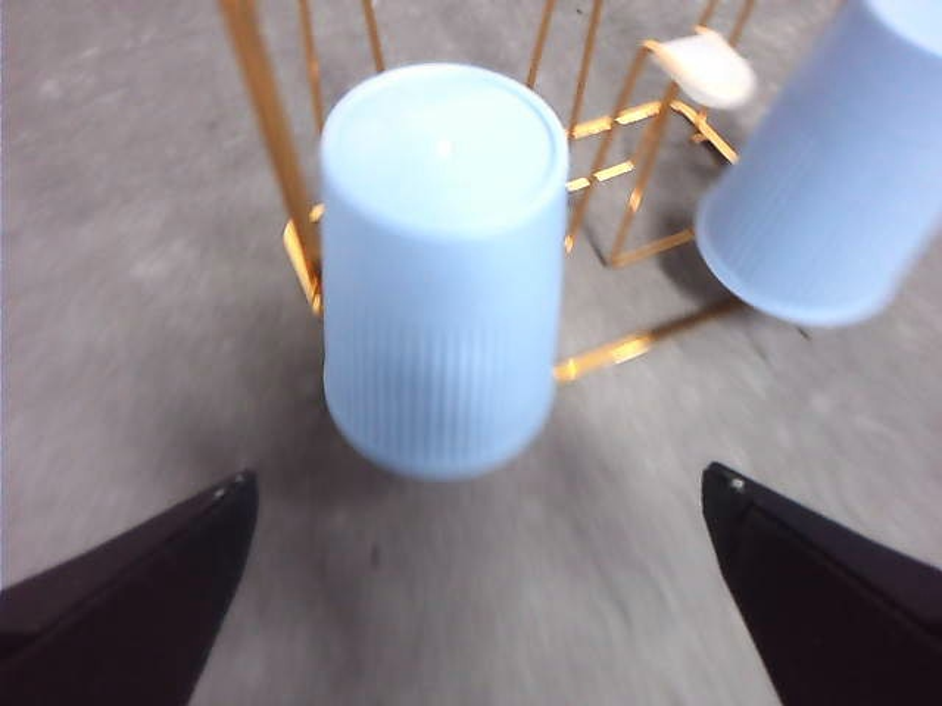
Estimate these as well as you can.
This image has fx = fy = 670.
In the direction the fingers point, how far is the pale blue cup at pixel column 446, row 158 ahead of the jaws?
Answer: 4.3 centimetres
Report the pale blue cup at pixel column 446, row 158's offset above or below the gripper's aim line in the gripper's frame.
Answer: up 6.0 centimetres
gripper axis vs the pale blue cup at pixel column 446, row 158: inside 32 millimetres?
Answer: nope
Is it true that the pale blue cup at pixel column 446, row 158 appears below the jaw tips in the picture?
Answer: nope
